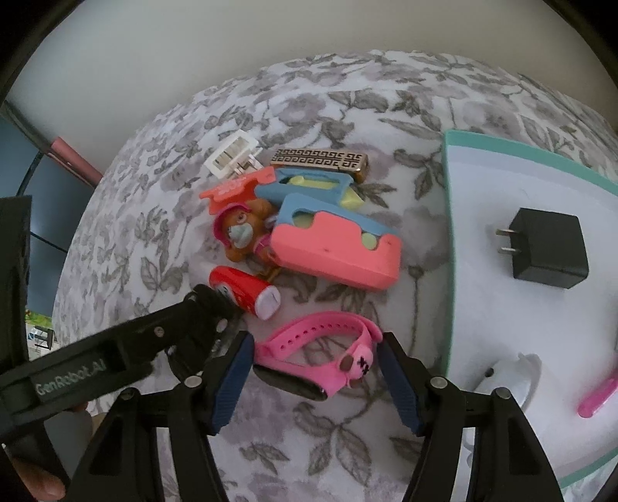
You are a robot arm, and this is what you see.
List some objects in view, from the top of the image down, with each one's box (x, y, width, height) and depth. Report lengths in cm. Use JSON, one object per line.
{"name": "gold patterned lighter", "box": [271, 148, 98, 35], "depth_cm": 15.6}
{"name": "orange plastic part", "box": [199, 166, 77, 49], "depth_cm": 16.8}
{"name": "brown bear figurine", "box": [213, 198, 64, 69], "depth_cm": 14.6}
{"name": "orange plastic part", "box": [270, 212, 132, 78], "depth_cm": 11.7}
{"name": "red toy can", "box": [191, 262, 90, 58], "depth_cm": 13.4}

